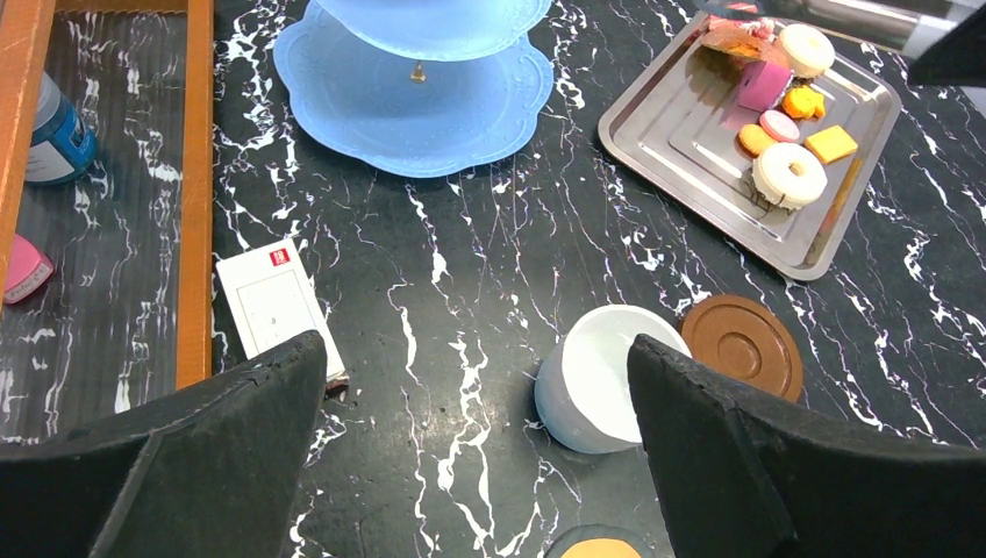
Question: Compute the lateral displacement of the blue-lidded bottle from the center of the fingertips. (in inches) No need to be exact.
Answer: Roughly 12 in left.

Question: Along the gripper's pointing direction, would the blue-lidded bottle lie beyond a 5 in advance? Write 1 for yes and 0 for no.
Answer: 1

